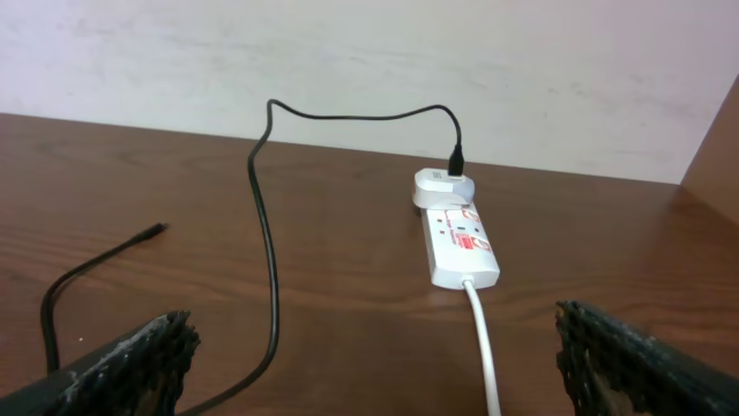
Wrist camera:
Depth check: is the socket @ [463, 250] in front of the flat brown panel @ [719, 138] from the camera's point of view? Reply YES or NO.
YES.
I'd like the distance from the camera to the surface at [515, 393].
About 10.5 in.
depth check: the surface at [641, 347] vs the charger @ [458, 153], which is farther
The charger @ [458, 153].
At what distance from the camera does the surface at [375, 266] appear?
About 14.6 in.
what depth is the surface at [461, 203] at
About 16.6 in.
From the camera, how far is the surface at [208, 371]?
About 10.2 in.
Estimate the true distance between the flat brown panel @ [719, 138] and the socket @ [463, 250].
About 20.2 in.
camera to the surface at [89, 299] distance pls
About 11.9 in.
